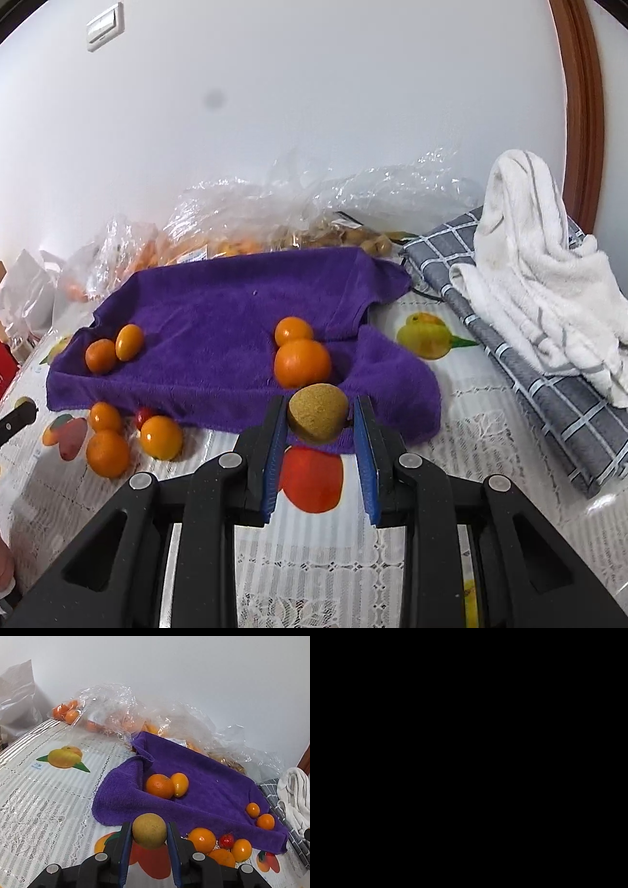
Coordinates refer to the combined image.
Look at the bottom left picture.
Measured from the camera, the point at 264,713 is 46.1 centimeters away.
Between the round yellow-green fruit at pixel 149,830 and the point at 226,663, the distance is 51.0 centimeters.
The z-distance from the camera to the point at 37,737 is 24.3 centimeters.
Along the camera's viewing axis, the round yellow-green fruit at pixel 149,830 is 10.0 centimeters out.
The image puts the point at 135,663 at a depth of 39.7 centimeters.
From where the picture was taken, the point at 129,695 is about 36.4 centimeters away.
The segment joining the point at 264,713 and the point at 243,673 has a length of 16.3 centimeters.
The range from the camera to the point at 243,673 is 40.4 centimeters.
